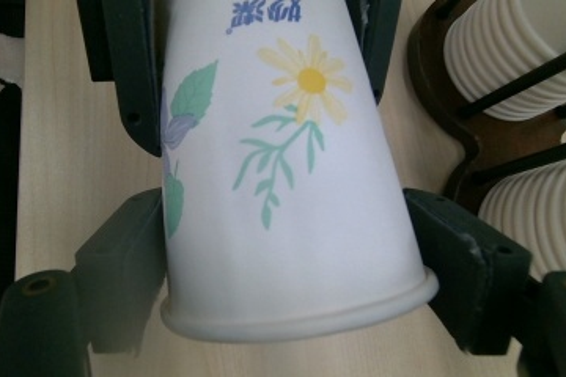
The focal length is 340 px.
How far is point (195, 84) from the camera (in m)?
0.062
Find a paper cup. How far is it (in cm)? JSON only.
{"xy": [296, 266], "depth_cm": 5.3}
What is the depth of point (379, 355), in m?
0.167
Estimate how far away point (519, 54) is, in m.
0.156
